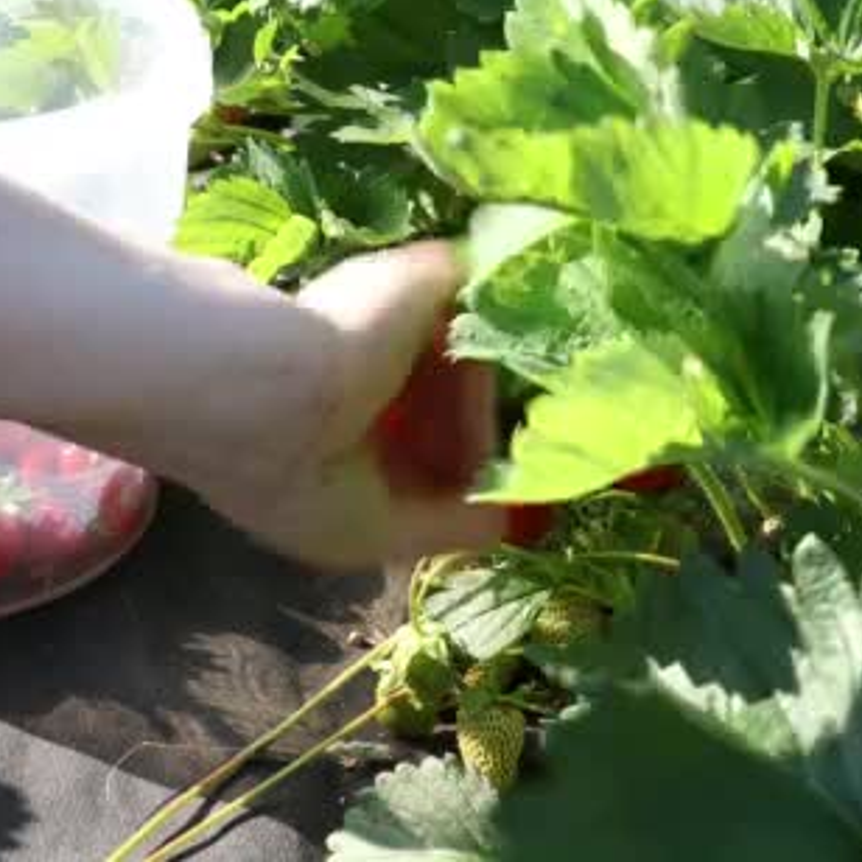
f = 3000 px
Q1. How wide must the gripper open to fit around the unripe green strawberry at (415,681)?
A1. 0.023 m

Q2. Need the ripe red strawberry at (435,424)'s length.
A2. 0.043 m

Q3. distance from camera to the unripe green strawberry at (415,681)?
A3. 0.939 m

